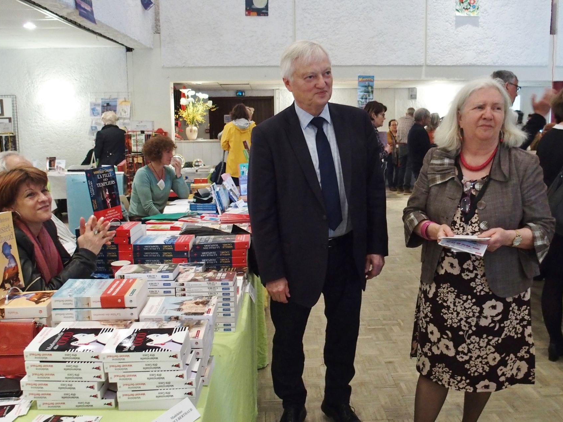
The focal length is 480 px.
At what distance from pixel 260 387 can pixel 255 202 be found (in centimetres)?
126

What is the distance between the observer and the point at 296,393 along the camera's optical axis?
221cm

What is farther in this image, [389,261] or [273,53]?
[273,53]

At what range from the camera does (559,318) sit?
9.55ft

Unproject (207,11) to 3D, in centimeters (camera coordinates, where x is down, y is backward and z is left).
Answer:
(-354, -856, 131)

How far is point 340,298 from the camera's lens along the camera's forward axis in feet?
6.86

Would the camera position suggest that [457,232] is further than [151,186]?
No

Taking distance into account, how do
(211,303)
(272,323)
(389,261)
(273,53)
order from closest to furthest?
(211,303) < (272,323) < (389,261) < (273,53)

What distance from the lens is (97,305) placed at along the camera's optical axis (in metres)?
1.39

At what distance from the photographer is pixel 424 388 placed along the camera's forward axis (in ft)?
6.35

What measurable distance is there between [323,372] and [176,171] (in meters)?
2.53

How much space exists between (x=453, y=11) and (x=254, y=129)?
27.4 feet

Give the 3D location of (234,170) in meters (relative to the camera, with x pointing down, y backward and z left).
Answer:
(-0.51, -6.10, 0.59)

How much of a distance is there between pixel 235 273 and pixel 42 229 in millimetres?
863

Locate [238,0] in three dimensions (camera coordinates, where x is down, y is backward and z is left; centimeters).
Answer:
(-374, -853, 77)

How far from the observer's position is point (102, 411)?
120 cm

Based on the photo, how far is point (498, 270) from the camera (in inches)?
67.7

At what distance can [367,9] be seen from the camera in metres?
8.65

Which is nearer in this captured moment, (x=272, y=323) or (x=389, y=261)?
(x=272, y=323)

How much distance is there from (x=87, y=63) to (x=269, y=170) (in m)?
7.82

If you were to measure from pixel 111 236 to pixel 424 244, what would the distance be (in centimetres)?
132

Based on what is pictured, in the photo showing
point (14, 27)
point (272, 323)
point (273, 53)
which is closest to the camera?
point (272, 323)

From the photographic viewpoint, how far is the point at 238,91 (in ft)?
40.2
